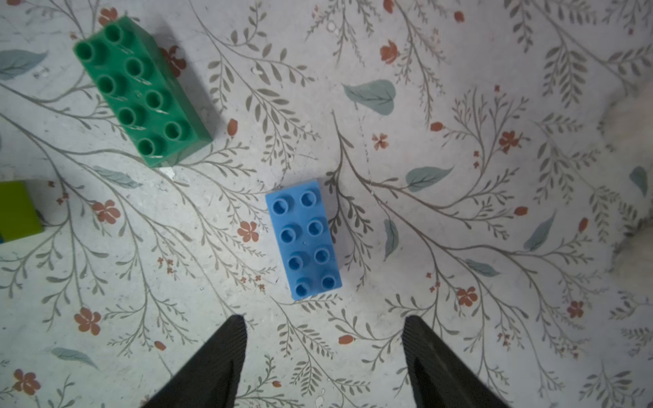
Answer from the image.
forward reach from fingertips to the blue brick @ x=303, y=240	48 millimetres
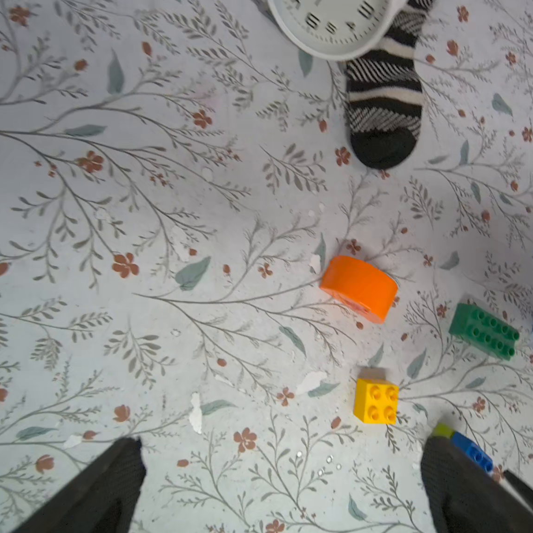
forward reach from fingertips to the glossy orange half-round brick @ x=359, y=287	162 millimetres
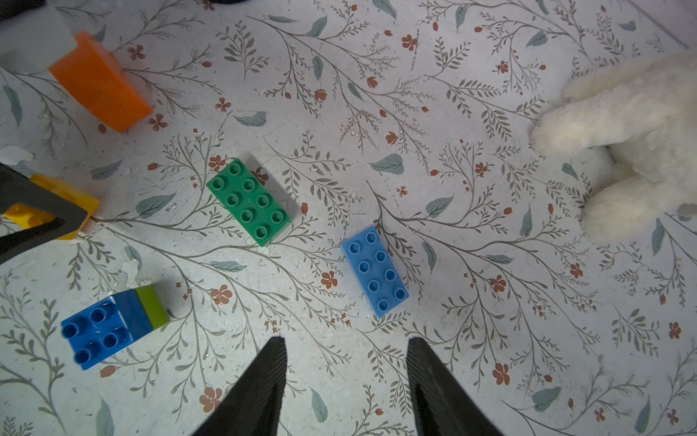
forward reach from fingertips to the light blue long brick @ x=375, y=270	99 millimetres
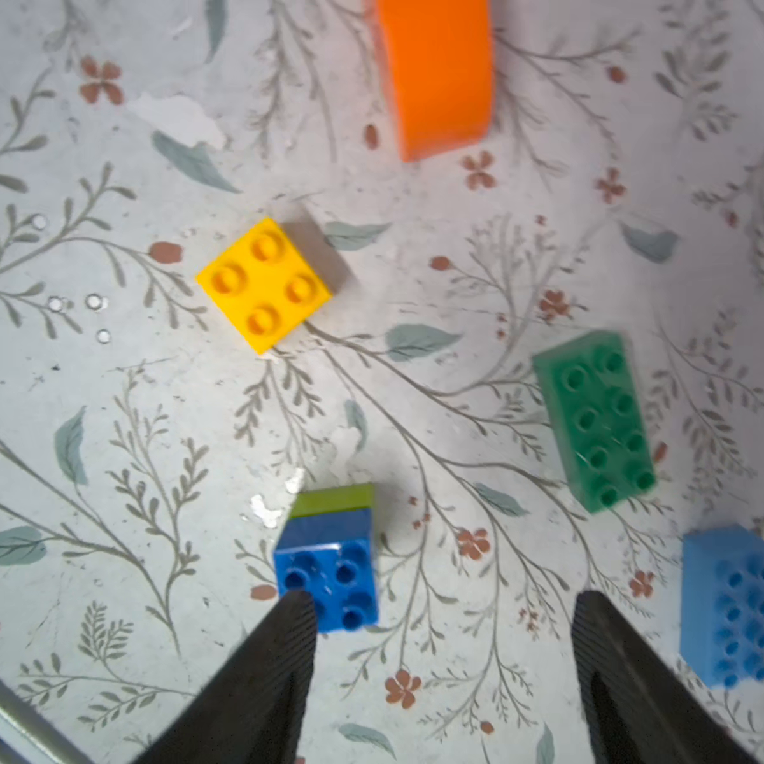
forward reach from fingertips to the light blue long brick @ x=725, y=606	67 millimetres
